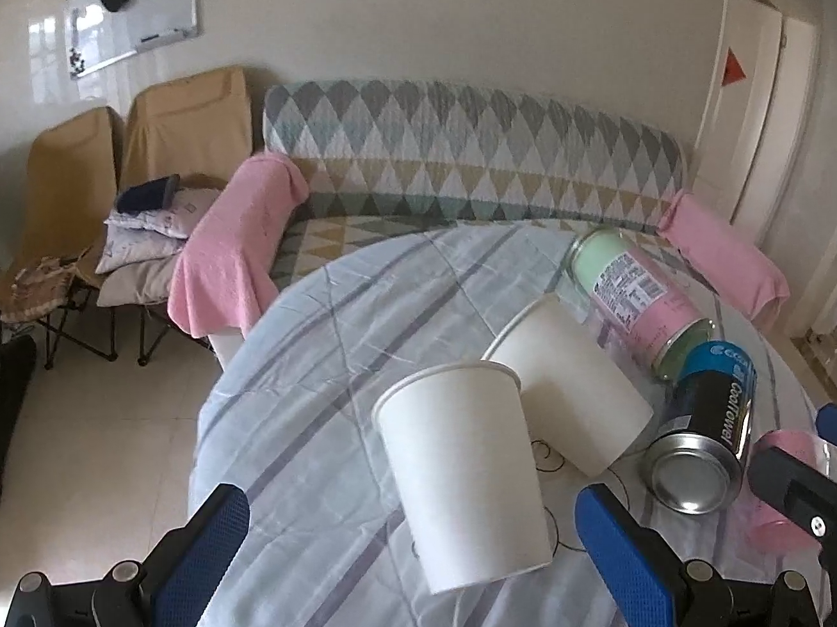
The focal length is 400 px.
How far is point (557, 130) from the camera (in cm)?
107.8
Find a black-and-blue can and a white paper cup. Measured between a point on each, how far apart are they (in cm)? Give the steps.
Black-and-blue can: at (693, 467), depth ≈ 16.6 cm
White paper cup: at (451, 427), depth ≈ 15.5 cm
Gap across the image ≈ 13.8 cm
Depth gap = 16.6 − 15.5 = 1.1 cm
Straight-line distance = √(gap across the image² + depth gap²) = √(13.8² + 1.1²) = 13.8 cm
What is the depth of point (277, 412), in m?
0.224
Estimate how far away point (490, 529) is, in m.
0.135
